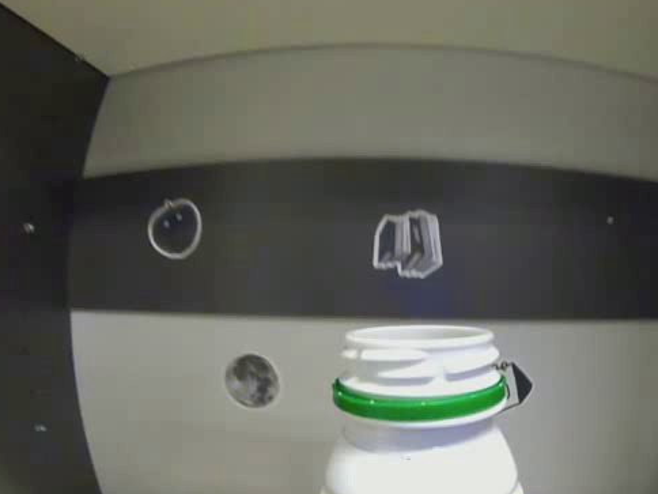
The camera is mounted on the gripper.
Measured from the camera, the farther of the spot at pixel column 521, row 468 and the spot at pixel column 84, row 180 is the spot at pixel column 84, row 180.
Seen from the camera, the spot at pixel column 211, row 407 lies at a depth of 11.5 inches.
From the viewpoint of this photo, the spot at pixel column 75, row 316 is 12.5 inches away.
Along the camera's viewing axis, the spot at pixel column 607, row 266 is 10.3 inches out.
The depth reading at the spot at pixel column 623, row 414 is 9.6 inches.
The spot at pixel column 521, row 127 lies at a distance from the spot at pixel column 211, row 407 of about 12.8 inches.
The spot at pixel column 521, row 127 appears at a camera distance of 11.3 inches.
